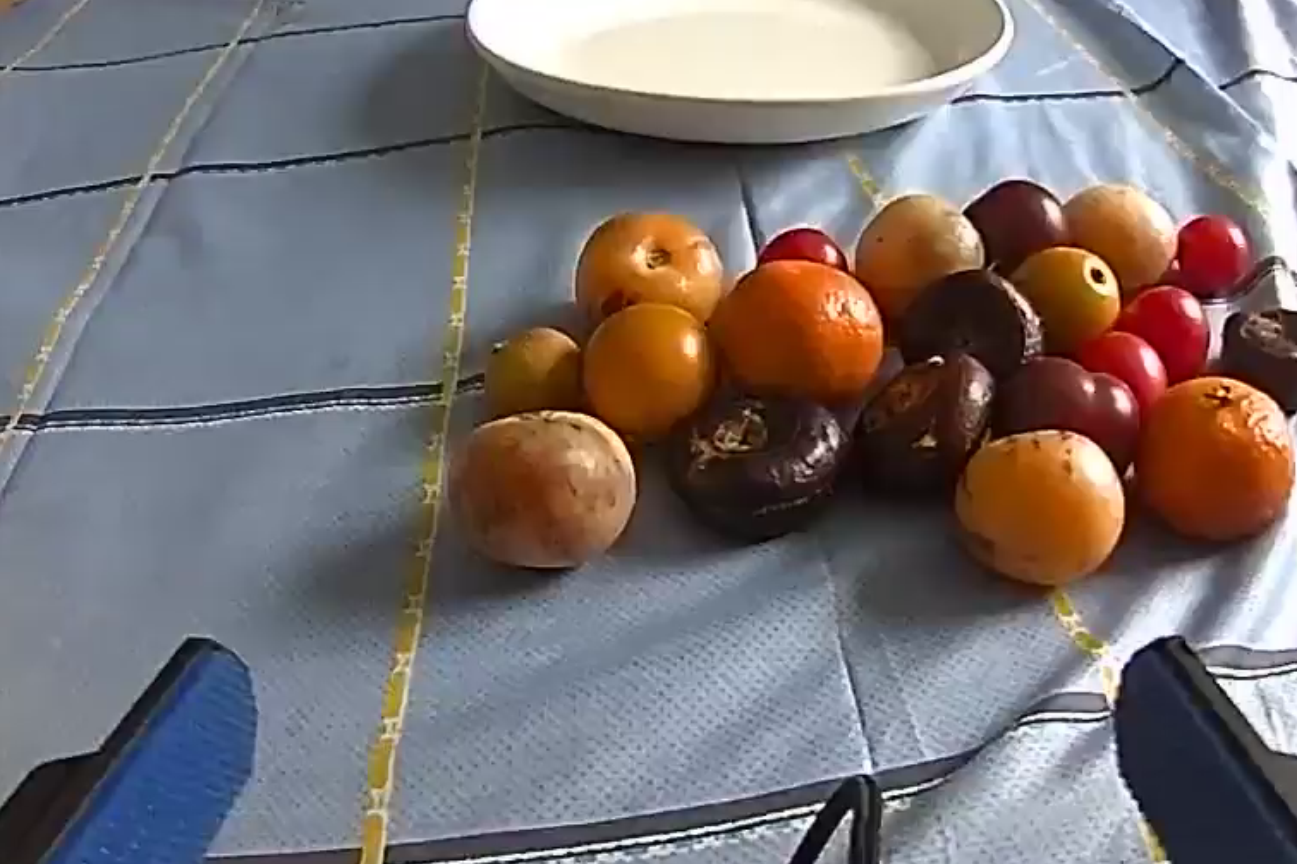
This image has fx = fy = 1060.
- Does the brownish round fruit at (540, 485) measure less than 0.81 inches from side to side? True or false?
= false
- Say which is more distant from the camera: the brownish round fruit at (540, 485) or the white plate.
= white plate
